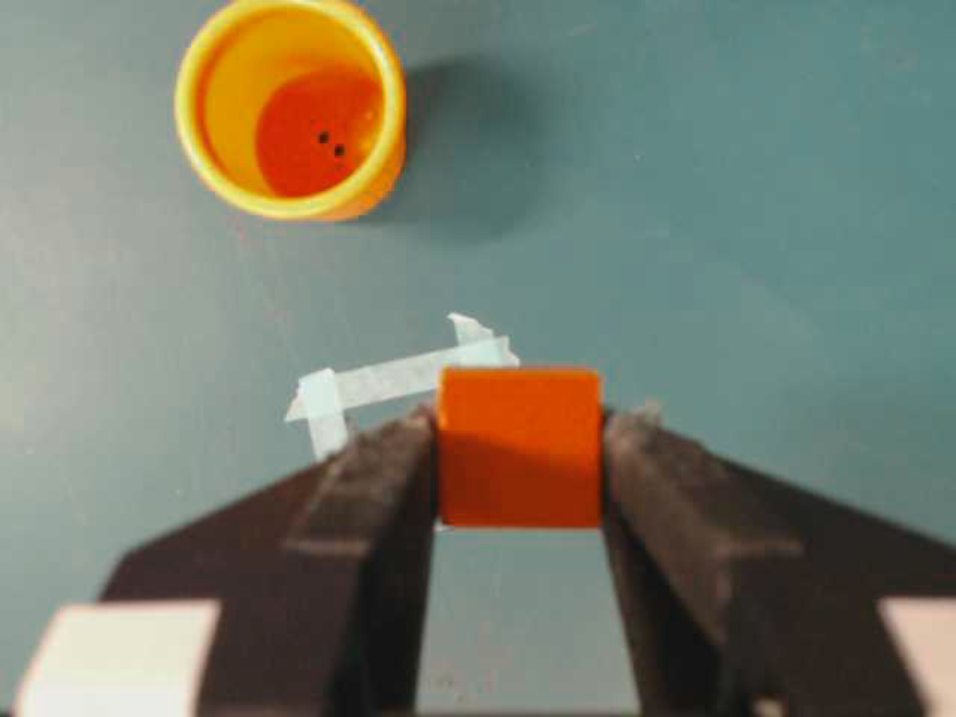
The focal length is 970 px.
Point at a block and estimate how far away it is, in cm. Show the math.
Location: (519, 445)
Edges: (520, 369), (520, 528)
Size in pixels = 528 − 369 = 159 px
True size ≈ 2.2 cm
Depth = focal length × true size / size in pixels = 970 × 2.2 / 159 = 13.4 cm
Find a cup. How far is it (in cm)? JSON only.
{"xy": [292, 109], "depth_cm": 25.2}
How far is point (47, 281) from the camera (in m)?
0.267
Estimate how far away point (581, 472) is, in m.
0.136
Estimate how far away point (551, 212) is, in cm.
25.9
